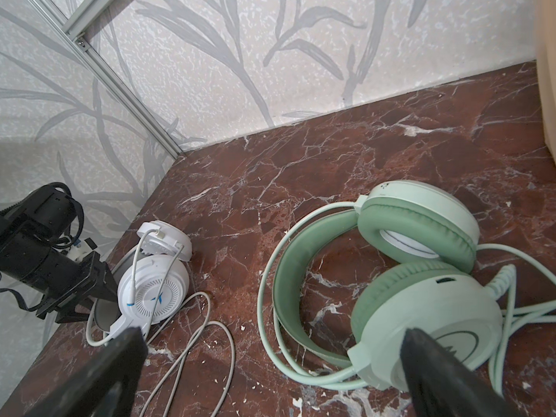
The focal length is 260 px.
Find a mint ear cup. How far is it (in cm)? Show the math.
Location: (401, 276)
Edge pixels: (351, 319), (443, 262)
Size in pixels = √((443 - 351)² + (319 - 262)²) = 108 px
Real size ≈ 8.0 cm
Depth = focal length × real size / size in pixels = 260 × 8.0 / 108 = 19.3 cm
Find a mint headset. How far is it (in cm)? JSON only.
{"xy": [409, 218], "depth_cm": 21.8}
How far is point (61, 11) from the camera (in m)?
0.65
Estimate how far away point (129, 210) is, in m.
0.78
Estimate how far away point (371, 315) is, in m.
0.19
